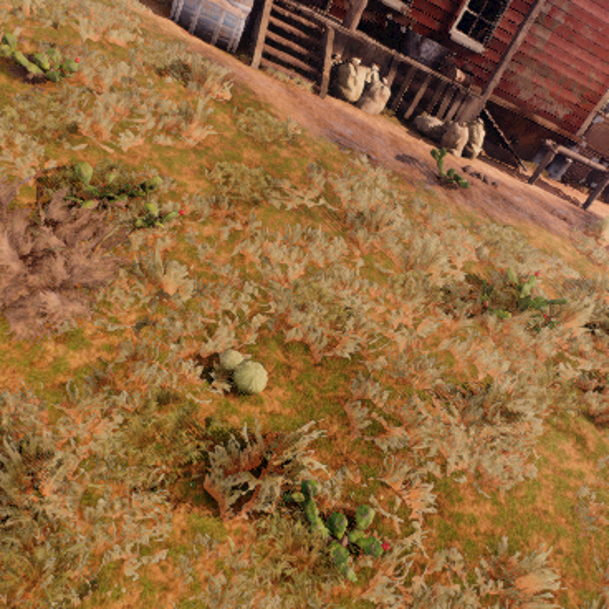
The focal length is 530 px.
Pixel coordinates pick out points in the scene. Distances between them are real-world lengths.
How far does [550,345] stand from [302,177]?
3037 mm

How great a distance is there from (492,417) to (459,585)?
50.8 inches

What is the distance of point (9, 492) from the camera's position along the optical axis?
2656mm

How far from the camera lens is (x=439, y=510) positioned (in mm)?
3607

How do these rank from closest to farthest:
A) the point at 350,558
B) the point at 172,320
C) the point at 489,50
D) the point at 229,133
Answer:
the point at 350,558 < the point at 172,320 < the point at 229,133 < the point at 489,50

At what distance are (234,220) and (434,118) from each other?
22.3 ft

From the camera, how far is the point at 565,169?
12.9m

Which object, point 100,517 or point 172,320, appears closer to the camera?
point 100,517

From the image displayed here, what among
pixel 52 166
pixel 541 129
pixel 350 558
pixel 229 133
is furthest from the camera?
pixel 541 129

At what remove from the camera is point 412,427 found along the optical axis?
12.7ft

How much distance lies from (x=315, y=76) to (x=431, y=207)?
381 centimetres

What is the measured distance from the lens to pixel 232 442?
3341 mm

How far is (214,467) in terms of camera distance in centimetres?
302

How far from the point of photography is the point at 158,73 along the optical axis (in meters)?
5.87

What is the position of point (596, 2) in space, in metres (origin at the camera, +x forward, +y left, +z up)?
(11.44, -6.45, 6.68)

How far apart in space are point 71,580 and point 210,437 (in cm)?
106

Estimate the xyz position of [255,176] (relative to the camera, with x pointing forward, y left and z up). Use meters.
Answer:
(5.30, 0.49, 1.30)

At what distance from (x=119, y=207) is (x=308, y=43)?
654cm

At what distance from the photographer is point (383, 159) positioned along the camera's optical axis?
23.4 ft

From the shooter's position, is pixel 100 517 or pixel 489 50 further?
pixel 489 50

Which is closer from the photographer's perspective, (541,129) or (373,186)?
(373,186)

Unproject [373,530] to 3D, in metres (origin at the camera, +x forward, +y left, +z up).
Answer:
(3.33, -0.43, -1.40)

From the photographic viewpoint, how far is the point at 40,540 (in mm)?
2607
